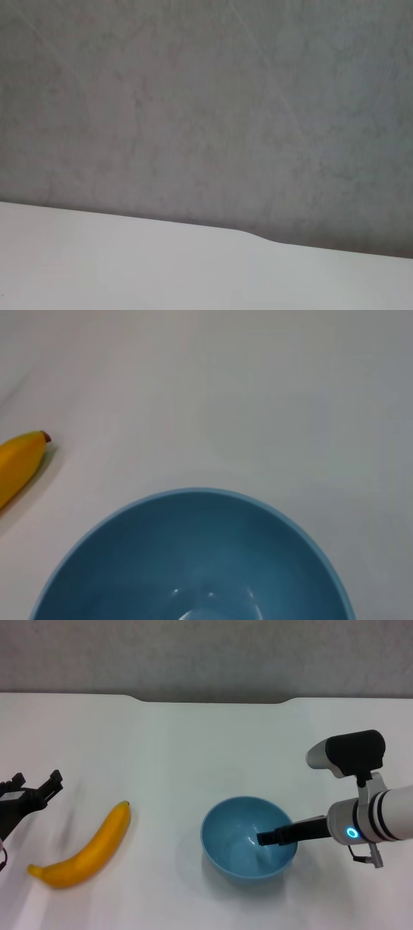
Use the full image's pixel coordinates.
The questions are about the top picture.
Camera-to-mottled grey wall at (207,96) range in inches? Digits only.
18.4
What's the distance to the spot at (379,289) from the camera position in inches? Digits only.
17.2
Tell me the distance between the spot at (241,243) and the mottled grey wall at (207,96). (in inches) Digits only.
7.1
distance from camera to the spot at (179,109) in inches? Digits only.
18.5
